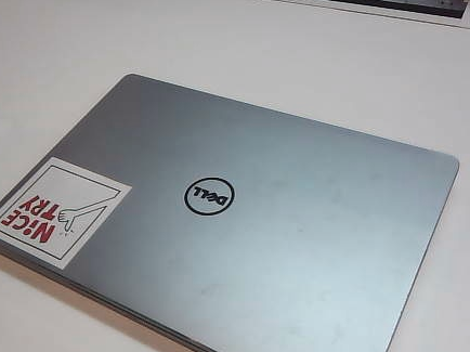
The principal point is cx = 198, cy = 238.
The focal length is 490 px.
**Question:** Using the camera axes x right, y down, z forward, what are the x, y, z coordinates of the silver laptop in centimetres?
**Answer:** (4.5, -0.3, 36.5)

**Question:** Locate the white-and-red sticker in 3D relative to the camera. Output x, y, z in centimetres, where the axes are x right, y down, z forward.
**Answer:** (-12.0, -1.9, 40.3)

